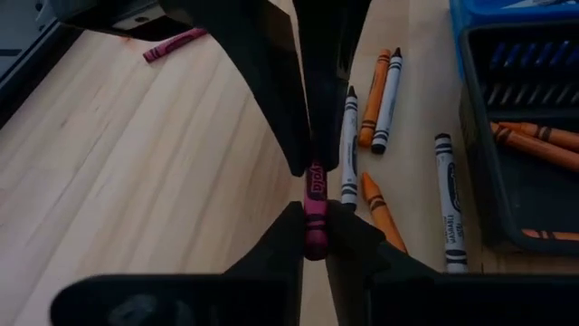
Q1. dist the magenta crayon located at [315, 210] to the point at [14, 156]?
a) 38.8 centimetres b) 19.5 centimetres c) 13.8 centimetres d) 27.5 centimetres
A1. d)

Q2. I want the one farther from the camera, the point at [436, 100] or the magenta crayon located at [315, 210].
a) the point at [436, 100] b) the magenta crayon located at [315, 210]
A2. a)

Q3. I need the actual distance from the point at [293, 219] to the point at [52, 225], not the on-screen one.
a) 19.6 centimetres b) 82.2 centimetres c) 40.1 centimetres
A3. a)

